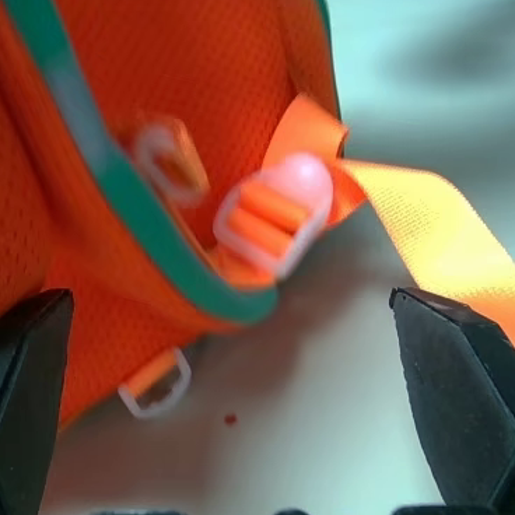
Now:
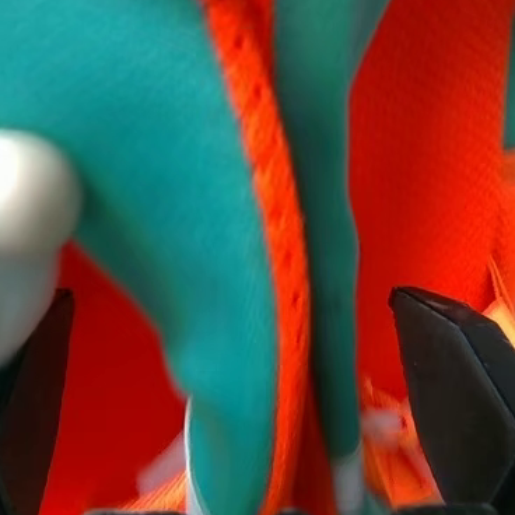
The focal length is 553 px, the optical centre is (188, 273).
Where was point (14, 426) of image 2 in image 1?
on the gripper
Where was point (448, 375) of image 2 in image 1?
on the gripper
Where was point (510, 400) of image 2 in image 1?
on the gripper
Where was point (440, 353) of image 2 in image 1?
on the gripper
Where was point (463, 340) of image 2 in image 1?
on the gripper
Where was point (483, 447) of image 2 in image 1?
on the gripper
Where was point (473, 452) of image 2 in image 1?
on the gripper
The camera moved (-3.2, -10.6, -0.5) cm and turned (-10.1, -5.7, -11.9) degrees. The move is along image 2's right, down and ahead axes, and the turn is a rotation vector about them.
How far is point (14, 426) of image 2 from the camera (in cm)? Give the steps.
In image 1: it moves with the camera, so can't triangulate
Depth by eye ≈ 8.2 cm
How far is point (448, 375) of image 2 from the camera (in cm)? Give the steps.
In image 1: it moves with the camera, so can't triangulate
Depth by eye ≈ 9.8 cm
